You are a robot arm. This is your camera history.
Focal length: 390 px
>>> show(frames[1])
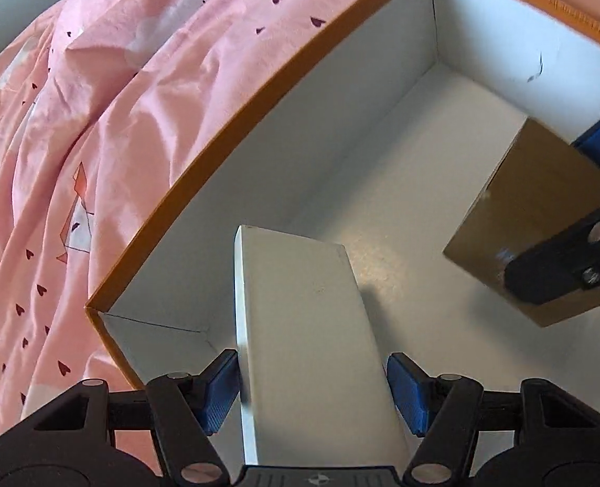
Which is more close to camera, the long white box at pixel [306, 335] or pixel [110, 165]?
The long white box at pixel [306, 335].
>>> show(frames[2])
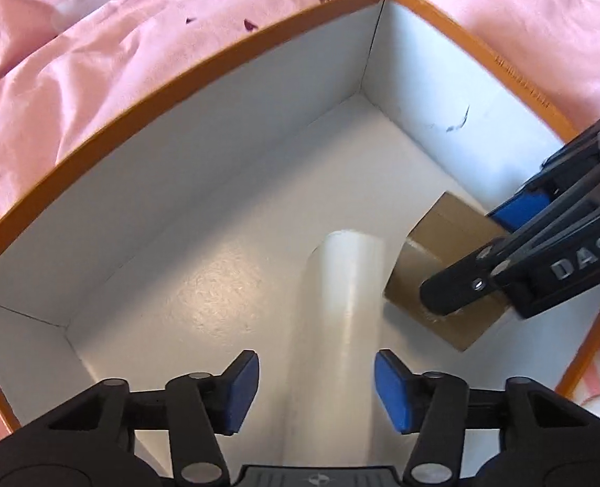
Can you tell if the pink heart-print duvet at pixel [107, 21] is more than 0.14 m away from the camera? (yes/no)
Yes.
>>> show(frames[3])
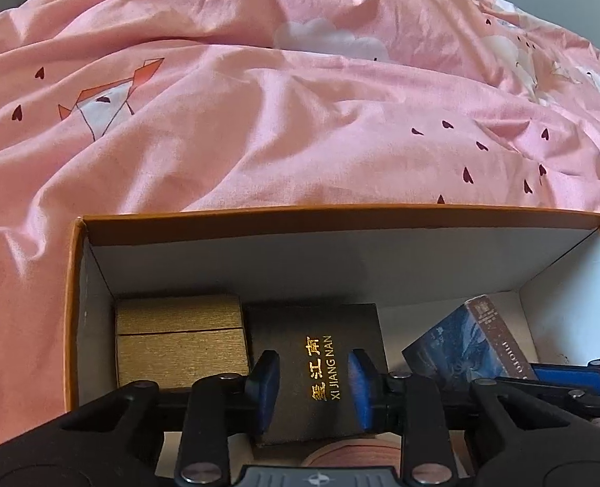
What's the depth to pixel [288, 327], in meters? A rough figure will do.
0.19 m.
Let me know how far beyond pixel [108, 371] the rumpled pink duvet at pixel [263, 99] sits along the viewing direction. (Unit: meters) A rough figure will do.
0.18 m.
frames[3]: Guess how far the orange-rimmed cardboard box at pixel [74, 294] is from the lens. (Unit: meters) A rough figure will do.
0.11 m.
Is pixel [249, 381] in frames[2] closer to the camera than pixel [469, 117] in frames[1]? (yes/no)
Yes.
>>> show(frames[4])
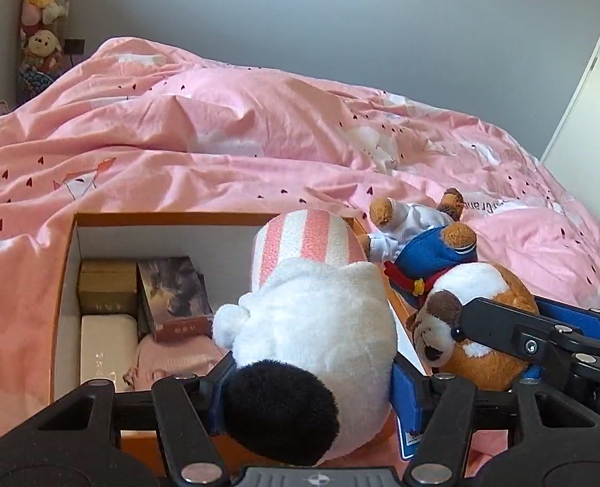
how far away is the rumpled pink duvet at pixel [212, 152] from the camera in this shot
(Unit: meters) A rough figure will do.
0.70 m.
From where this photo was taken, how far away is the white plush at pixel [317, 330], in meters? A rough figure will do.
0.12 m.
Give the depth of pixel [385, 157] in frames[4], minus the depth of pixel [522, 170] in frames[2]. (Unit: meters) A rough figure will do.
0.62 m.
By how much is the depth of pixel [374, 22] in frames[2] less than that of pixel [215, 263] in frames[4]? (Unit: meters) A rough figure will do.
0.19 m.
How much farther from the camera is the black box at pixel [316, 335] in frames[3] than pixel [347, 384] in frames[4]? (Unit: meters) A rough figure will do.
0.07 m.
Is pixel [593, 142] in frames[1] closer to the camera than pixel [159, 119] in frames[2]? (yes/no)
Yes.
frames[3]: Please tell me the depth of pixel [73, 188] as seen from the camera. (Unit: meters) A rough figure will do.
0.22 m.
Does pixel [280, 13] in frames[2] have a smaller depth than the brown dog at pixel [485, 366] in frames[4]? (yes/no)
No.
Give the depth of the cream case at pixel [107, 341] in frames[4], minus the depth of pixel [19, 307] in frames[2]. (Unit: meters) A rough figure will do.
0.15 m.
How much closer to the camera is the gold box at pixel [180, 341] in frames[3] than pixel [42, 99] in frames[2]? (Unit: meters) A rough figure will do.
0.12 m.
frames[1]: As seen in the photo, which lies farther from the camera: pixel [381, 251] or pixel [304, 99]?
Pixel [381, 251].
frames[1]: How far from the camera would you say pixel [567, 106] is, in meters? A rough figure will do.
0.22 m.
